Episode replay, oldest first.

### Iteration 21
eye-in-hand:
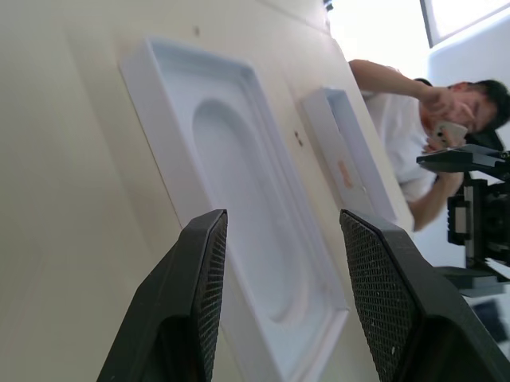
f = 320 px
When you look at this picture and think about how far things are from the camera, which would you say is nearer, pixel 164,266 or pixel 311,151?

Pixel 164,266, I think.


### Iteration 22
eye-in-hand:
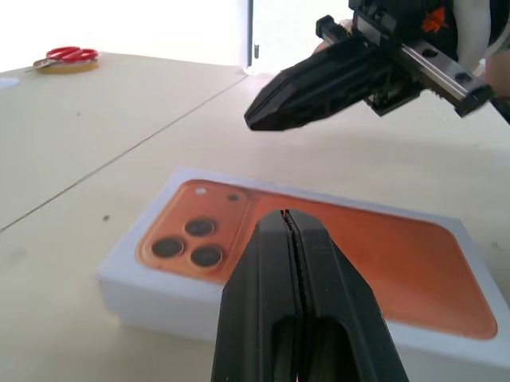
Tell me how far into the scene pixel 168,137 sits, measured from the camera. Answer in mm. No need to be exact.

It's roughly 353 millimetres from the lens.

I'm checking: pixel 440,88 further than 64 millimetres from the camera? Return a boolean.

true

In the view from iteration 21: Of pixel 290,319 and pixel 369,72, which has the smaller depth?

It looks like pixel 290,319 is nearer.

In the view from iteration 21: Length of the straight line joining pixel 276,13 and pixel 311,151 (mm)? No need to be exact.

They're about 207 millimetres apart.

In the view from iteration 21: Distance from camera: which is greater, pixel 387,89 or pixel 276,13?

Looks like pixel 387,89.

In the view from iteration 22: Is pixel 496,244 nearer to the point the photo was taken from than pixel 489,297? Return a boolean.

false

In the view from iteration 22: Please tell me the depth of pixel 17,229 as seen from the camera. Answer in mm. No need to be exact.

Looks like 217 millimetres.

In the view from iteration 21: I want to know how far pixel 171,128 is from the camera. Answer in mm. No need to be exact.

I'd estimate 152 millimetres.

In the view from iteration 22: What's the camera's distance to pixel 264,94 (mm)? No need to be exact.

160 millimetres.

